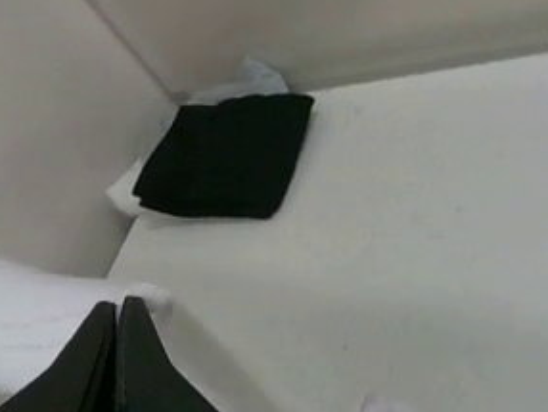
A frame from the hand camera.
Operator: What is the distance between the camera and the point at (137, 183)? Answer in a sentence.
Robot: Looking through the camera, the point at (137, 183) is about 101.3 centimetres away.
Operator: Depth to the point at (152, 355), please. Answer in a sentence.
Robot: Looking through the camera, the point at (152, 355) is about 11.1 centimetres away.
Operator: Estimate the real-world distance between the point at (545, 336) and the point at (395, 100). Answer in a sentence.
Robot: The straight-line distance between the point at (545, 336) and the point at (395, 100) is 35.8 centimetres.
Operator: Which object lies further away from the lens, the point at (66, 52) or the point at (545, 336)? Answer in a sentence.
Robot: Comparing the point at (545, 336) and the point at (66, 52), the more distant object is the point at (66, 52).
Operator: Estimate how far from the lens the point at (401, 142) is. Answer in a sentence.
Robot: The depth of the point at (401, 142) is 86.6 centimetres.
